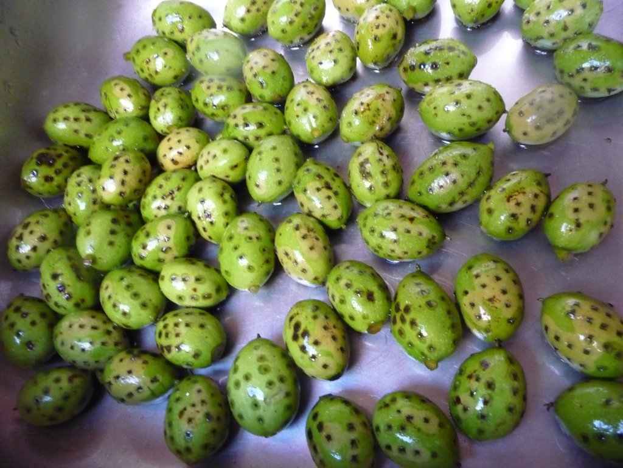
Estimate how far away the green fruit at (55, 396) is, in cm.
26.8
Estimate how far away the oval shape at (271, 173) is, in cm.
30.5
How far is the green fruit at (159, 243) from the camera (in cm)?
29.8
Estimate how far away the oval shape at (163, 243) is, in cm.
29.8
